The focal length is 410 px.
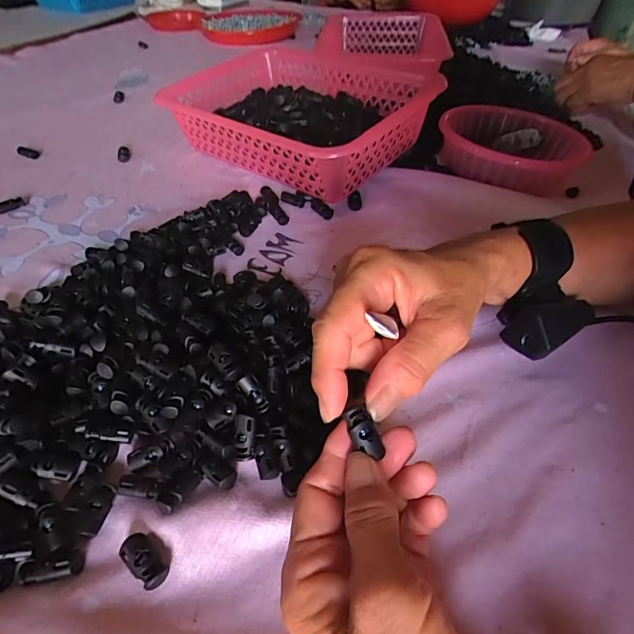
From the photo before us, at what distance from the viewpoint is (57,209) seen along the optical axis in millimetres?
446

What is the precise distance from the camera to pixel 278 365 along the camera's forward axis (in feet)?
0.932

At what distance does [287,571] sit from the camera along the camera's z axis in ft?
0.570

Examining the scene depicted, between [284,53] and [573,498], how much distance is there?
1.944 ft

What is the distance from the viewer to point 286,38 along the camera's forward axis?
93.1 cm

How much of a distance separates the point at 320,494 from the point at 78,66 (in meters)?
0.880

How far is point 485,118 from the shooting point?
537mm

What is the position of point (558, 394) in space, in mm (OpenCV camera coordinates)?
(171, 55, 292)

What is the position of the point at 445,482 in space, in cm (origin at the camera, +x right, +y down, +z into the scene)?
(7.7, 9.9, 24.7)

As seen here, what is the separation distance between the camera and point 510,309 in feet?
0.976

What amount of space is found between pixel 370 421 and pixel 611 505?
161 mm

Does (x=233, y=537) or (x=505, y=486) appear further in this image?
(x=505, y=486)

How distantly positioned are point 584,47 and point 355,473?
0.836 meters

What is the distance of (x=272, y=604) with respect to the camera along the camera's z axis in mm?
204

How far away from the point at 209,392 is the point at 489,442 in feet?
0.604

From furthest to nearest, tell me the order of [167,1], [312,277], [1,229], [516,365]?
1. [167,1]
2. [1,229]
3. [312,277]
4. [516,365]

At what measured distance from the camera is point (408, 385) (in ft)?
0.666

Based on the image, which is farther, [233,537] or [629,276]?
[629,276]

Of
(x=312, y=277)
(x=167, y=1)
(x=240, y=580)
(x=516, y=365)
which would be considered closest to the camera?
(x=240, y=580)

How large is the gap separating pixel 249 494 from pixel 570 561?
0.580 ft

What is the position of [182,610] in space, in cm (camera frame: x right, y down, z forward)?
(-6.6, 14.3, 20.1)

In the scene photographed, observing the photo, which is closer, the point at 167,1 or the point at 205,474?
the point at 205,474

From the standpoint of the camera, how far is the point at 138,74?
0.734m
